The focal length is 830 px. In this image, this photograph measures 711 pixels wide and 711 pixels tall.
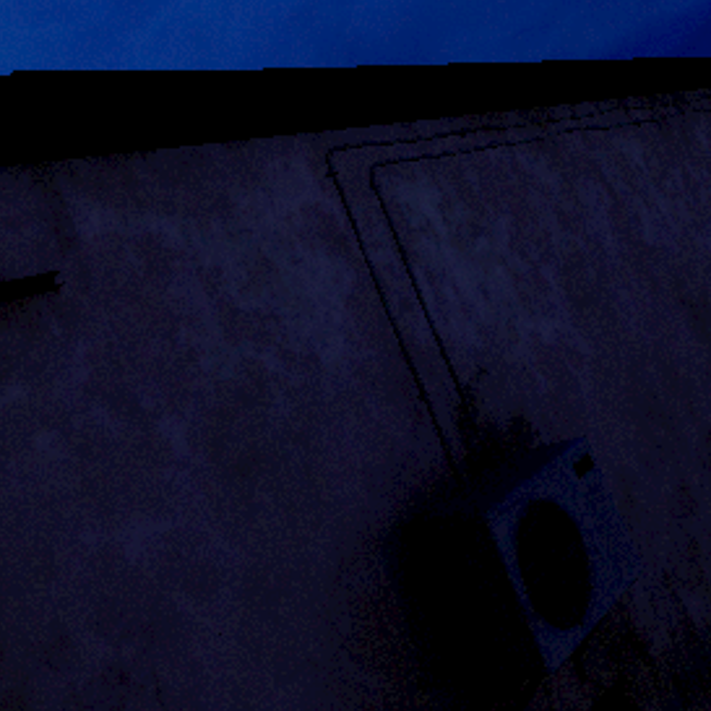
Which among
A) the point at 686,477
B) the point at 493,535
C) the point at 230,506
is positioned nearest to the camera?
the point at 230,506

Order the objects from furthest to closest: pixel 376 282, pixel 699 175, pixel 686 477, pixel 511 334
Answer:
pixel 699 175 → pixel 686 477 → pixel 511 334 → pixel 376 282

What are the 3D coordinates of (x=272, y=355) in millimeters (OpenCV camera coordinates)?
(-304, -13, 2984)

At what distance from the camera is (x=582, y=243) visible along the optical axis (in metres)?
4.81

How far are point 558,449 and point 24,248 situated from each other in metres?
2.13

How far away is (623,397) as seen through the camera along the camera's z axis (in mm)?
4611

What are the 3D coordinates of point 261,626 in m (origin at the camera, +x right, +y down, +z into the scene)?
(-0.30, 0.81, 2.68)

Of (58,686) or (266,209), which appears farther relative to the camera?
(266,209)

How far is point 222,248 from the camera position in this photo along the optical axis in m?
2.95

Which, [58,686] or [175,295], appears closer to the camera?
[58,686]

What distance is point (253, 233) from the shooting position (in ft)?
10.1

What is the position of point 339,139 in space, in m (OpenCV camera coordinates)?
(-0.07, -0.96, 3.57)

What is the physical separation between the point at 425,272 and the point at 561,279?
1.11 metres

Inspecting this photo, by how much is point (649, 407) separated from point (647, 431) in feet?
0.52

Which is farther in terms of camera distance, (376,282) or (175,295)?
(376,282)

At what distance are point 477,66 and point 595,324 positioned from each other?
1.53 m

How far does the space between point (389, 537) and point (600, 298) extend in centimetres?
225

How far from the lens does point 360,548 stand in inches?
120

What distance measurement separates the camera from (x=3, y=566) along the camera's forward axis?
2173 mm

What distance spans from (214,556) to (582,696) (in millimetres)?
1840

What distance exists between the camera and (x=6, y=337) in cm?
231

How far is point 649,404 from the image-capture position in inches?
188

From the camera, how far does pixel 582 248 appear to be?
189 inches
